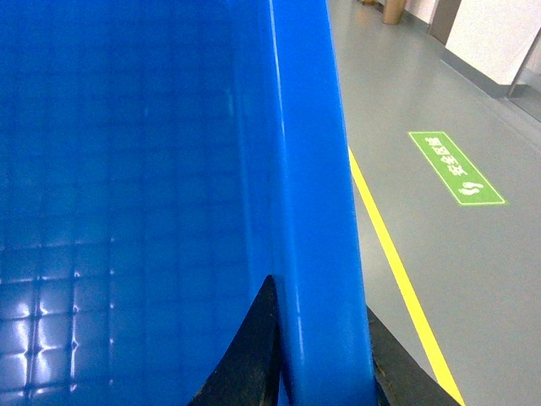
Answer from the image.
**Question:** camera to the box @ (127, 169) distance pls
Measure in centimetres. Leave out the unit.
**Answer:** 22.6

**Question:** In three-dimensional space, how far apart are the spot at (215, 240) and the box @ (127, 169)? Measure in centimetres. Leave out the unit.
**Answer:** 7.7

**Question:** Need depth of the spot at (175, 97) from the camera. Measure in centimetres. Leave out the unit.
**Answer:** 23.9

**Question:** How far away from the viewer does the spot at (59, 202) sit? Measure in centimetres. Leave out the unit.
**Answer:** 21.8

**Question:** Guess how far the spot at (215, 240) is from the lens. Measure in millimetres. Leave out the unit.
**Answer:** 218

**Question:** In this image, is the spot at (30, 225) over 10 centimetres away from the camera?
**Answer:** Yep

